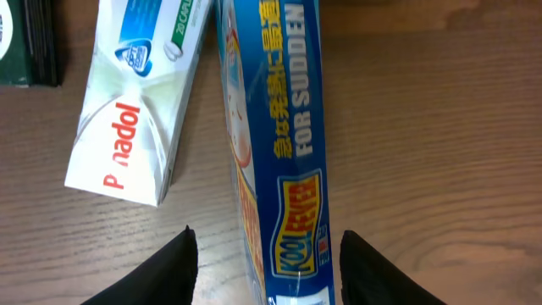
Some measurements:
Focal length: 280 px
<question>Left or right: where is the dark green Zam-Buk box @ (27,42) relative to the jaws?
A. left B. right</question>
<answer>A</answer>
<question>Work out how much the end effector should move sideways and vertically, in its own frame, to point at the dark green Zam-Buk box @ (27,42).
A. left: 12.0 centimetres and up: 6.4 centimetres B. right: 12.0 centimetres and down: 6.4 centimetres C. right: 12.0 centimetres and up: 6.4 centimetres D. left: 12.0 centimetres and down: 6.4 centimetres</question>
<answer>A</answer>
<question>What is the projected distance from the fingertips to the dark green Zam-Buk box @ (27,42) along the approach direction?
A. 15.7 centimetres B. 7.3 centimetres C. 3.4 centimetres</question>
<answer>B</answer>
